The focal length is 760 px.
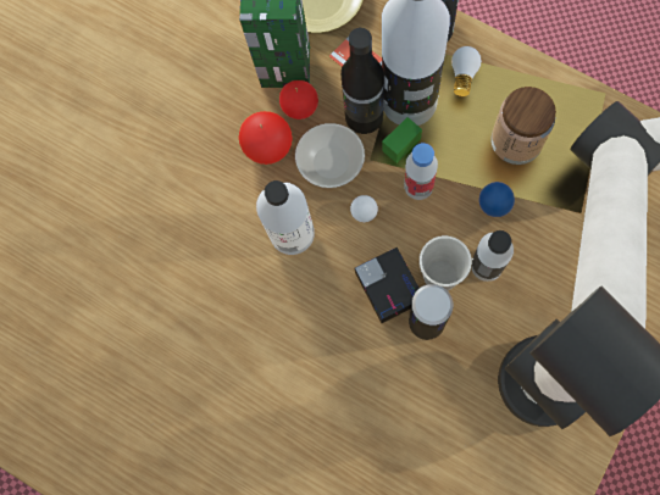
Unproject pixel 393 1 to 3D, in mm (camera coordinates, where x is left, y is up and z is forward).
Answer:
(-80, 309, 943)

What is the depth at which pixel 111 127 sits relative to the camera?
1.21 metres

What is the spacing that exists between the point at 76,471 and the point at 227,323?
27.9 centimetres

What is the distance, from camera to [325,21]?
122.6 cm

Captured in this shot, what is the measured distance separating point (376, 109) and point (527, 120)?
8.68 inches

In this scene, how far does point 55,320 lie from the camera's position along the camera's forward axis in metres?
1.13

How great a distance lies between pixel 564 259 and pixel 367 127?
1.172 ft

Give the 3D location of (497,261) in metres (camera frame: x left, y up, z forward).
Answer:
(-0.225, -0.019, 1.005)

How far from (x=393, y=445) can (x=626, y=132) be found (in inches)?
21.08

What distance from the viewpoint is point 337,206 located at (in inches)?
45.17

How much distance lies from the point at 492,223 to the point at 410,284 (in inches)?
6.51

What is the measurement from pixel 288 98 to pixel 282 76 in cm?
4.8

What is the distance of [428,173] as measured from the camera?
1049 millimetres

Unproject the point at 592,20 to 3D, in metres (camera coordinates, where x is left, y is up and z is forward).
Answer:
(-0.710, 0.618, 1.987)

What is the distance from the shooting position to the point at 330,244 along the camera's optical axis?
1.13 metres

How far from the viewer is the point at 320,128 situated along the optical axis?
115.3 centimetres

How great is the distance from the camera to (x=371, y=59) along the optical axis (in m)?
1.00

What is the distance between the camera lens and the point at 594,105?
3.820 feet
